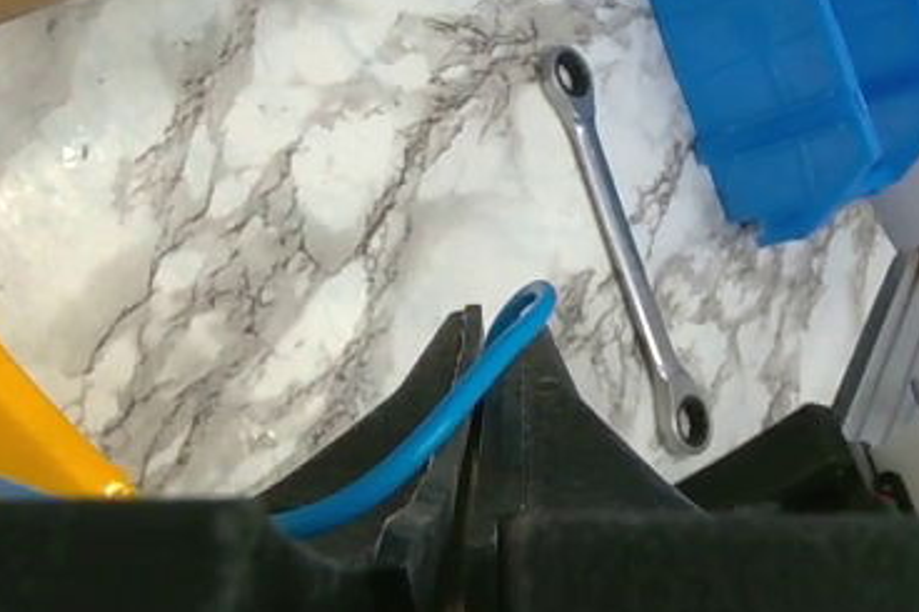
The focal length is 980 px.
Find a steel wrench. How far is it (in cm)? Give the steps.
Location: (565, 73)
Endpoints: (558, 47), (694, 452)
Size in the image = sqrt((694 - 558)**2 + (452 - 47)**2) = 427 px
Real size ~ 23.4 cm
Depth = focal length * real size / size in the image = 980 * 23.4 / 427 = 53.7 cm
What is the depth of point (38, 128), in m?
0.337
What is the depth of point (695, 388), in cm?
54.3
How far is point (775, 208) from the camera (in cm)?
58.9
